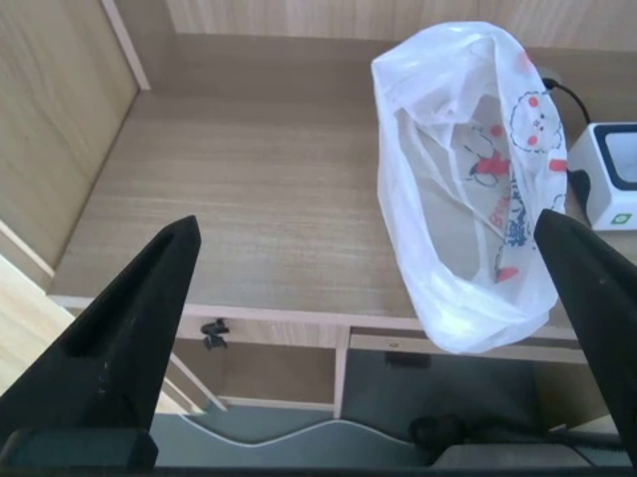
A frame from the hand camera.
Question: how far is the point at (39, 266) from the point at (259, 419) in real life
Report lengths in cm.
Answer: Somewhere around 72.7 cm.

Question: Estimate depth: the point at (625, 159). Report lengths in cm.
Answer: Its depth is about 47.9 cm.

Question: The point at (272, 113) from the point at (400, 384), distance? Report lengths in cm.
Answer: I'd say 77.1 cm.

Question: What's the distance to the point at (259, 419) from the camera position? Report lengths in cm.
Answer: The point at (259, 419) sits about 105.1 cm away.

Question: What's the range from the camera to the point at (182, 206)? Report lengths in cm.
Answer: I'd say 51.9 cm.

Question: What's the camera's distance to the point at (400, 384)? Report lengths in cm.
Answer: 109.4 cm, roughly.

Question: What is the Euclidean distance between the point at (457, 111) and the point at (182, 206)? Report lengths in cm.
Answer: Close to 36.5 cm.

Question: Where along the depth axis is the point at (39, 266), counting from the camera? Report lengths in cm.
Answer: It's roughly 46.5 cm from the lens.

